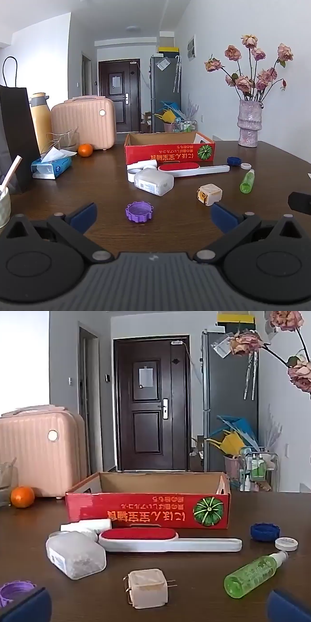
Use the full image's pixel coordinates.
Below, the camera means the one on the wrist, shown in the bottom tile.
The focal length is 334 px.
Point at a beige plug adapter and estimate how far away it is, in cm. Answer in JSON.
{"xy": [147, 588], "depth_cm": 38.1}
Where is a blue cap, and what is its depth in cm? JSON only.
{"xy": [265, 532], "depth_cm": 56.2}
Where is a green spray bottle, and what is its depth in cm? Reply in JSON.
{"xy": [254, 575], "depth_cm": 40.7}
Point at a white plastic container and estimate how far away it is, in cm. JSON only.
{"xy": [76, 557], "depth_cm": 45.2}
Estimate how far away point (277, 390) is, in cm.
224.7
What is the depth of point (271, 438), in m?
2.557
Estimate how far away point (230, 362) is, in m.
3.024
